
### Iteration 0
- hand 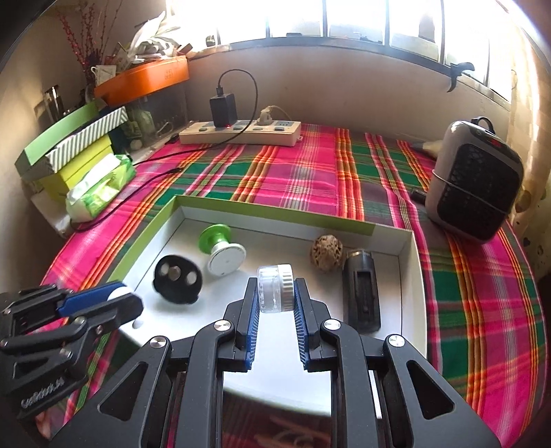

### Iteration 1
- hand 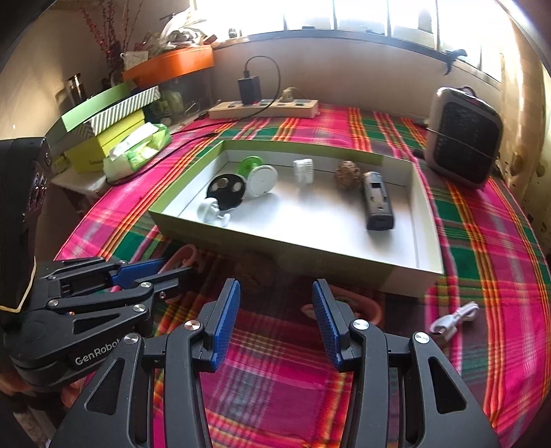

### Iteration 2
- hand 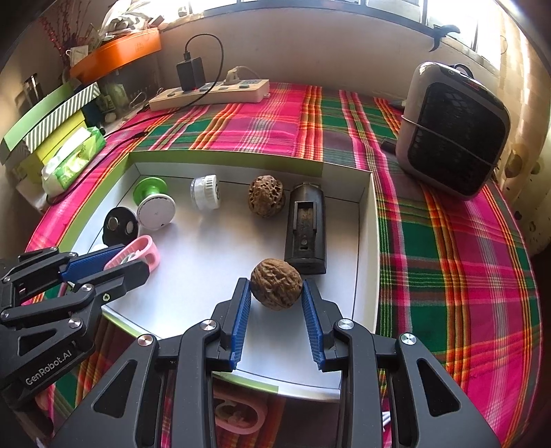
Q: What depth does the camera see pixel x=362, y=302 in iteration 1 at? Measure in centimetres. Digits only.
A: 12

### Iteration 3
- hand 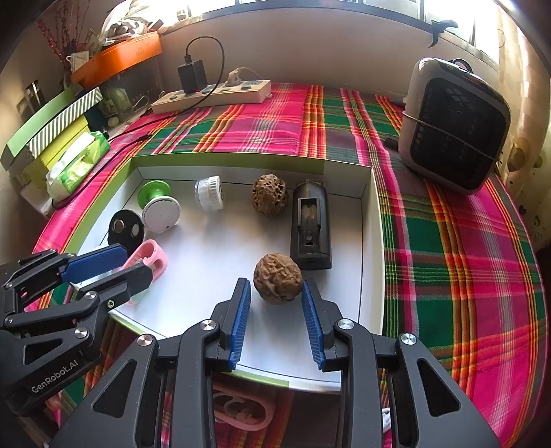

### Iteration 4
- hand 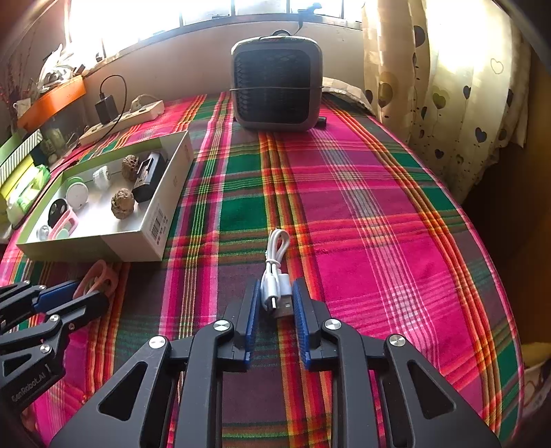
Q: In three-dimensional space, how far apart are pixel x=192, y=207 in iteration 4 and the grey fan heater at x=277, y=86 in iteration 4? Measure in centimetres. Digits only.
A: 17
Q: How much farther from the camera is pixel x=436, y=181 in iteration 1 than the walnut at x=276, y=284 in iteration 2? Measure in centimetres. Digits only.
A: 11
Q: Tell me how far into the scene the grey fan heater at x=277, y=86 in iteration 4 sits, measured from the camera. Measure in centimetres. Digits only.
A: 21
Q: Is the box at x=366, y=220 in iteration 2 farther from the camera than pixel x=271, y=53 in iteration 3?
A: No.
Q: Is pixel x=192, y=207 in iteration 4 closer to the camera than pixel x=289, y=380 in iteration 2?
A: No.
